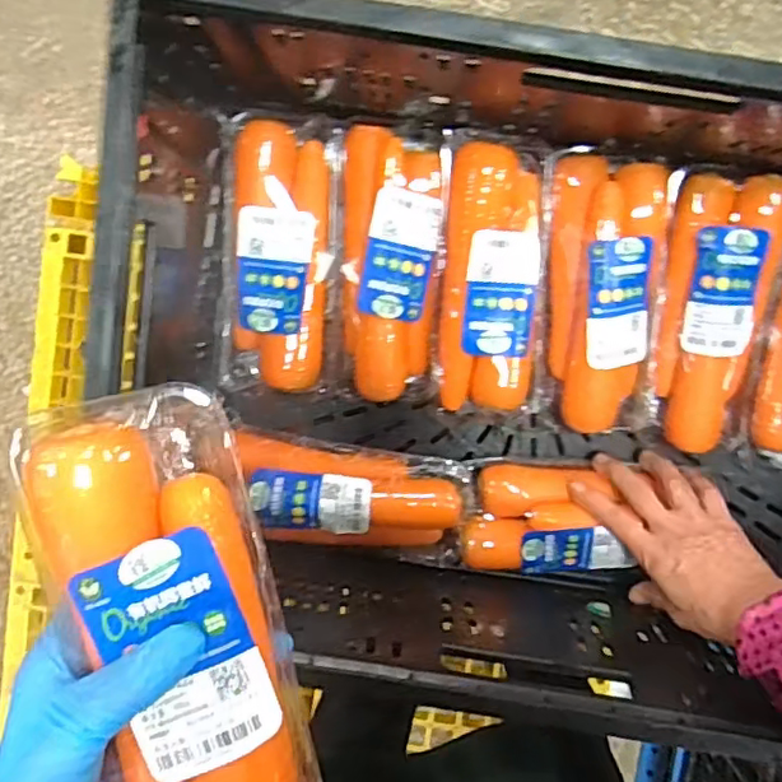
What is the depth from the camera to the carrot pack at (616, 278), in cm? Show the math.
Opposite edges: (603, 158), (584, 433)
True size parallel to the image plane ≈ 22.5 cm
Apparent size = √((603 - 584)² + (433 - 158)²) = 276 px
Focal length ≈ 710 px
Distance = focal length × true size / apparent size = 710 × 22.5 / 276 = 57.9 cm
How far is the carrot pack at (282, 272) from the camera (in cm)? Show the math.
Opposite edges: (282, 122), (282, 390)
True size parallel to the image plane ≈ 22.5 cm
Apparent size = 390 - 122 = 268 px
Distance = focal length × true size / apparent size = 710 × 22.5 / 268 = 59.6 cm
